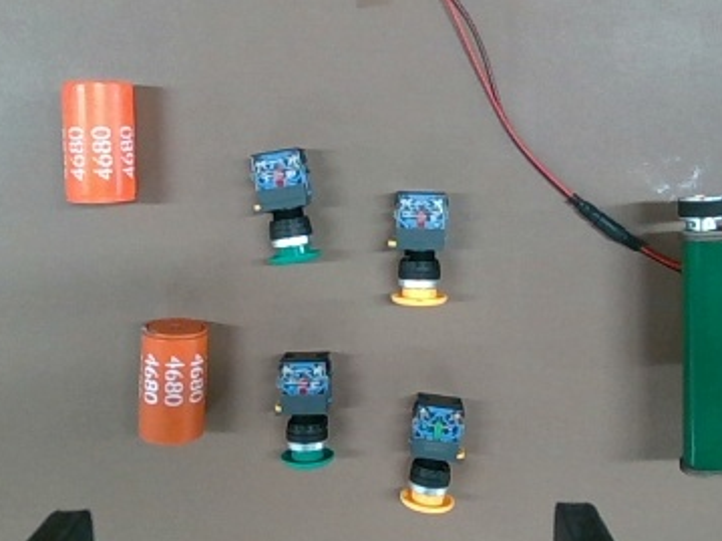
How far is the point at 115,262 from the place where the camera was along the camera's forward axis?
570 millimetres

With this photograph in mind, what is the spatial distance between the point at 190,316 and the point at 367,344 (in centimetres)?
13.1

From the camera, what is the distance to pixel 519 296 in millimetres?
557

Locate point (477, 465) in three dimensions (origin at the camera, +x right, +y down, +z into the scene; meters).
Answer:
(0.086, 0.144, 0.581)

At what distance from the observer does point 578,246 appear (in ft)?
1.796

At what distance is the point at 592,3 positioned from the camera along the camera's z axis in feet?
1.693

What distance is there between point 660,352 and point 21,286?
467mm

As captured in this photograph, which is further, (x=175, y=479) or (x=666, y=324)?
(x=175, y=479)

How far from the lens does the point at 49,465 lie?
60.1 cm

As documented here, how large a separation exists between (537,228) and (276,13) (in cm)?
23.6

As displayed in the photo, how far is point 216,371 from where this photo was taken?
1.907ft

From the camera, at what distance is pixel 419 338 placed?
0.568 metres

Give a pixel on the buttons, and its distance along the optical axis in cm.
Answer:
(306, 385), 54.8 cm

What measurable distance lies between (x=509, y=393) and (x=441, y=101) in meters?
0.216

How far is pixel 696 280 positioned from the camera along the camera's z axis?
48.0 cm

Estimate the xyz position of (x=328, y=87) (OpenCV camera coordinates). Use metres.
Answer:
(-0.022, -0.128, 0.538)

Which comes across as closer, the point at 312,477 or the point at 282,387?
the point at 282,387
